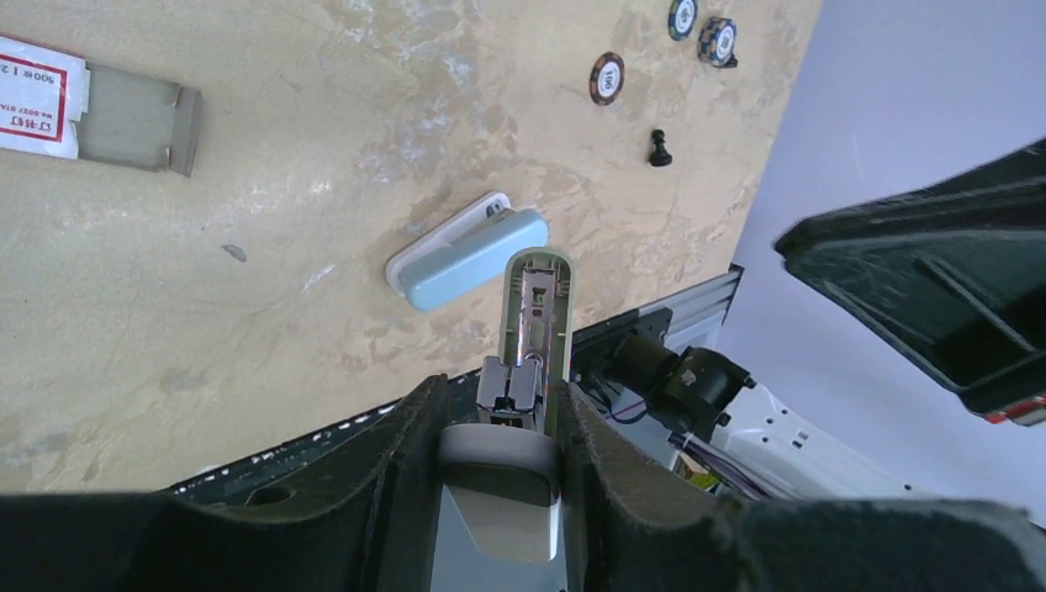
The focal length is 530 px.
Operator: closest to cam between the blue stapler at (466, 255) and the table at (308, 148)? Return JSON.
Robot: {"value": "table"}
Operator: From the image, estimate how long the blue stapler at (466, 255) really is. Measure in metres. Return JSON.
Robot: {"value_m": 0.105}
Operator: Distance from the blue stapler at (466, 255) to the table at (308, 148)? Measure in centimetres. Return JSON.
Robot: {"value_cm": 11.0}
